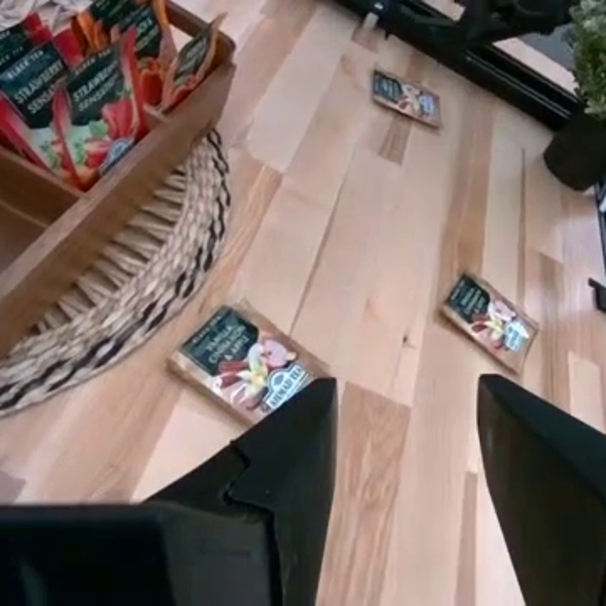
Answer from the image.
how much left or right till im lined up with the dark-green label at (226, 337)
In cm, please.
8.8 cm left.
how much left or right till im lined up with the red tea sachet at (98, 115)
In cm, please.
14.0 cm left.
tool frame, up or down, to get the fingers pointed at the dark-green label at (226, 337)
Down.
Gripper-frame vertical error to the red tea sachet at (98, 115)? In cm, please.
5.4 cm up.
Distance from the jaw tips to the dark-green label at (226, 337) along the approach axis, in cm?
19.2 cm.
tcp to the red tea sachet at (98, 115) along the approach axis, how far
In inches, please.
7.3 in.
